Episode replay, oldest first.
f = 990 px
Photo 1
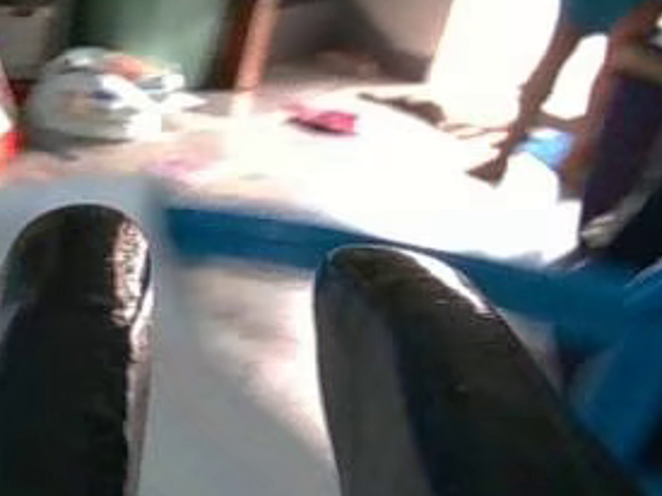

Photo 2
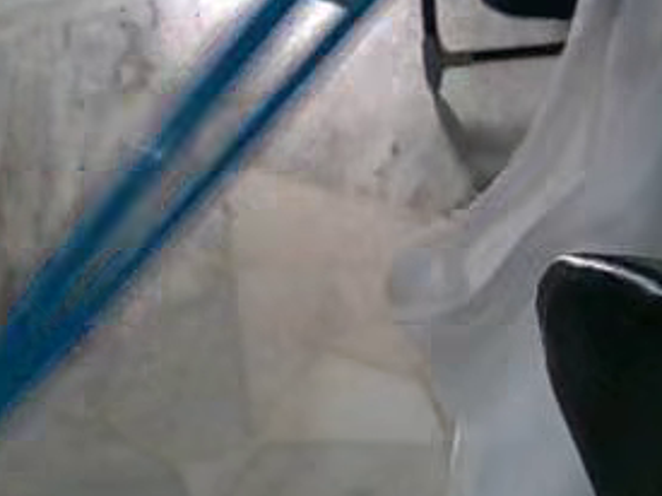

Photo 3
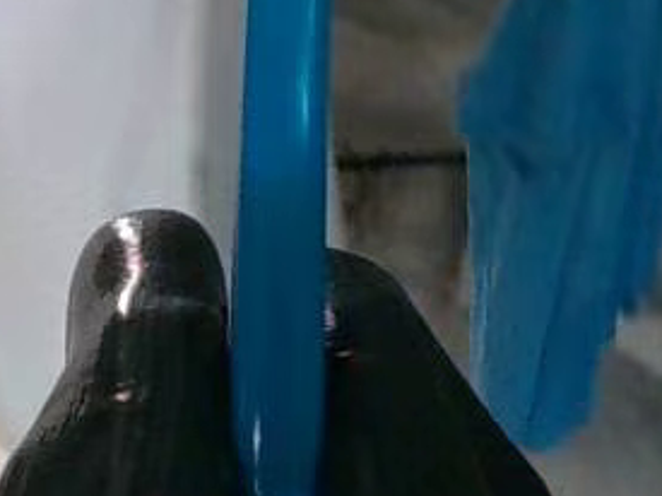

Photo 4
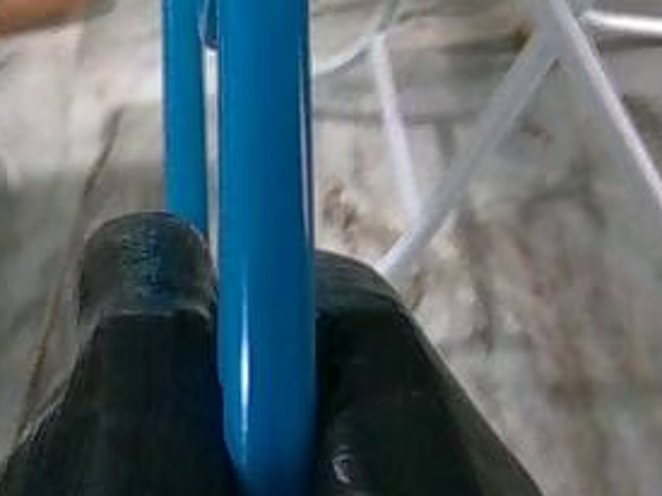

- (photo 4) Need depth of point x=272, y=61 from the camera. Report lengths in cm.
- Around 6.7 centimetres
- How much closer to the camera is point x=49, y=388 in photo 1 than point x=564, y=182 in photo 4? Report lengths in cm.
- 110.1 centimetres
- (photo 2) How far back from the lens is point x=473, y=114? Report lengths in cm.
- Around 125.2 centimetres
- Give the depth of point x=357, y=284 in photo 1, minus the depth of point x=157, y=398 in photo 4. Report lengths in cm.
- 3.1 centimetres
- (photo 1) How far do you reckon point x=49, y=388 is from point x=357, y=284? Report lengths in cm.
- Around 3.6 centimetres
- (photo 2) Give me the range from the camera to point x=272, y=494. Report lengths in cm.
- Around 90.4 centimetres
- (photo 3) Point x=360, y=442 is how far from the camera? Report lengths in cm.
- Around 6.6 centimetres
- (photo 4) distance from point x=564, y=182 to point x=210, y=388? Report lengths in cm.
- Around 113.5 centimetres
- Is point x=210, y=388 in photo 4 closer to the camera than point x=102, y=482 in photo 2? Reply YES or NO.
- YES
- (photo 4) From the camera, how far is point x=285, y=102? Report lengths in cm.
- Around 6.7 centimetres
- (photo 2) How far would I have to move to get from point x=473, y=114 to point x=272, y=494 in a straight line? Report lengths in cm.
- Around 57.0 centimetres
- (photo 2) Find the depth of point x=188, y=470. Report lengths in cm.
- Around 92.5 centimetres
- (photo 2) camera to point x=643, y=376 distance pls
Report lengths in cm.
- Around 9.0 centimetres
